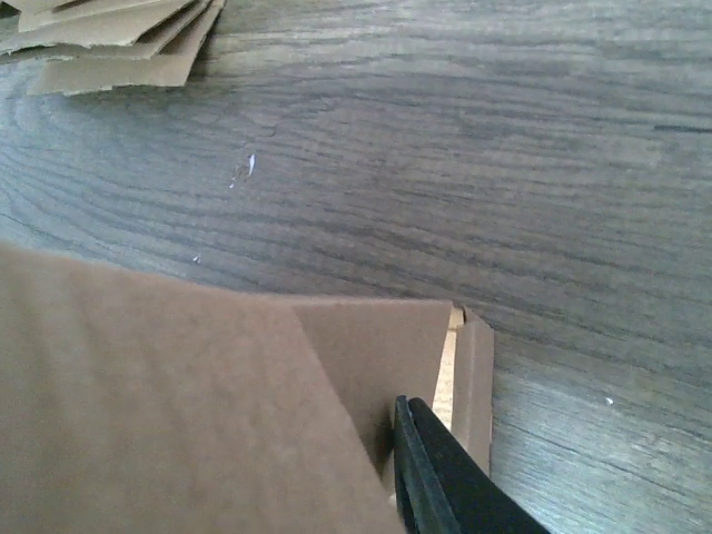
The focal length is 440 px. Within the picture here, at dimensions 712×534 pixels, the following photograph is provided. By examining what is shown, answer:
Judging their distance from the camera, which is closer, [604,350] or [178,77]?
[604,350]

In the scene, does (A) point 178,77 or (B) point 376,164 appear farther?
(A) point 178,77

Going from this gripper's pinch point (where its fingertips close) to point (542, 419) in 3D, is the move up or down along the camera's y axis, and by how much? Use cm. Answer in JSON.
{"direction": "down", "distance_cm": 2.4}

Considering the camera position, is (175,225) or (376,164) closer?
(376,164)

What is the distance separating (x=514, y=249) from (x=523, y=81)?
72mm

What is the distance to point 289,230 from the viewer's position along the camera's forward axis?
22.7cm

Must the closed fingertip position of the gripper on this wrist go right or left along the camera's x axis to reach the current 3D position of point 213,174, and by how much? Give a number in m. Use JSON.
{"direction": "left", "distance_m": 0.085}

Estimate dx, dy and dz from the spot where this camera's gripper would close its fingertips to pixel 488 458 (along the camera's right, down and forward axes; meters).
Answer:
(0.051, 0.041, 0.073)

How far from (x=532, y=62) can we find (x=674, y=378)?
0.438 feet

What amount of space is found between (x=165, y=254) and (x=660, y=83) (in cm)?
26.0

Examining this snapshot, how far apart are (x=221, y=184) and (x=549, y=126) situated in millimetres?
174

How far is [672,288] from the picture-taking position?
0.15 m

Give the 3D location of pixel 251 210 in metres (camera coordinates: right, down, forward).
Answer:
(-0.056, -0.031, 0.239)

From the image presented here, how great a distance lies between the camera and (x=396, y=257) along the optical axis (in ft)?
0.65

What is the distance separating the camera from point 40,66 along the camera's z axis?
35.9 centimetres

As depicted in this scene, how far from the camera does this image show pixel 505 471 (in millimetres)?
167

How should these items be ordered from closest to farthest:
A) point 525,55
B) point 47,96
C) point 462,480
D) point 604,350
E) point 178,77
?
1. point 462,480
2. point 604,350
3. point 525,55
4. point 178,77
5. point 47,96

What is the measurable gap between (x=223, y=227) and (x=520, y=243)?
160 millimetres

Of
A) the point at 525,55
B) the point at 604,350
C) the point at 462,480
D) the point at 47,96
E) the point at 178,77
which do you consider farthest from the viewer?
the point at 47,96

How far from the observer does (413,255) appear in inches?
7.68

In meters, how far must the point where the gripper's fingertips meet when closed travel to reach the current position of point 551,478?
0.11

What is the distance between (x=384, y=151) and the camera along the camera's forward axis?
208mm

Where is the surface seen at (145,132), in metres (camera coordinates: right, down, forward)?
(-0.140, -0.090, 0.289)

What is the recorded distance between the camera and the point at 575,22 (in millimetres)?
176

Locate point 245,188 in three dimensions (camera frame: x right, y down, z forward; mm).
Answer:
(-61, -44, 244)

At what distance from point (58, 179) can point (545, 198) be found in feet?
1.12

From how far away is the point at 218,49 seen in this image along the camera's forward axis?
10.51 inches
